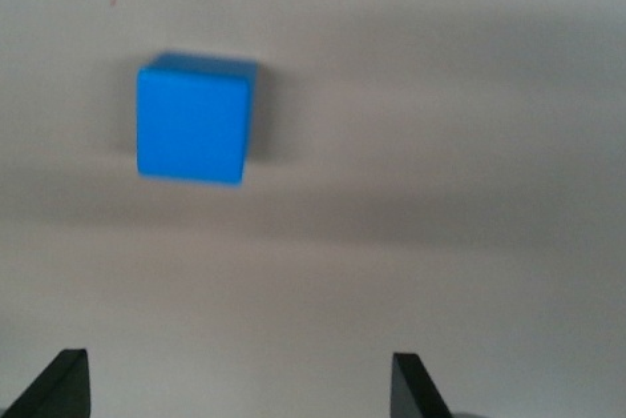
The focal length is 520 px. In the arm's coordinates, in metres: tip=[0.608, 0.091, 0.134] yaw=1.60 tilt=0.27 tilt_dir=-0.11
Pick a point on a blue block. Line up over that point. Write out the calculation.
Blue block: at (194, 99)
Where the gripper would land: (267, 188)
Error right in the image ≈ -0.027 m
Error up in the image ≈ 0.065 m
Image right, in the arm's axes = (cos(yaw), sin(yaw)) = (cos(1.60), sin(1.60)) = (-0.029, 1.000)
Image up, in the arm's axes = (-sin(yaw), cos(yaw)) = (-1.000, -0.029)
Move = error right × image right + error up × image up = -0.027 × (-0.029, 1.000) + 0.065 × (-1.000, -0.029) = (-0.064, -0.029) m
Goal = tip + move = (0.608, 0.091) + (-0.064, -0.029) = (0.544, 0.062) m
Distance to move = √((-0.064)² + (-0.029)²) = 0.070 m
Already lined up (within 0.02 m)? 0.070 ≥ 0.02, so no
